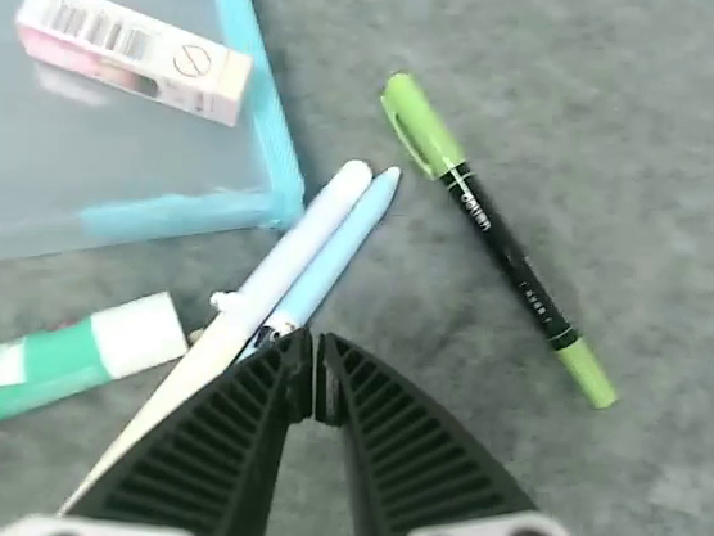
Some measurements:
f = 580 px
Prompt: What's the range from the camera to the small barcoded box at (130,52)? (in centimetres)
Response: About 17.3 cm.

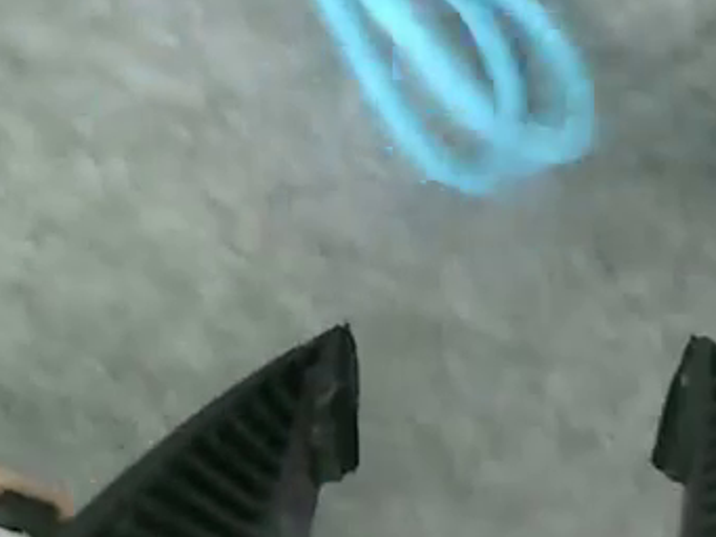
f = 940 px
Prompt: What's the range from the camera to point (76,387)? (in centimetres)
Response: About 21.2 cm.

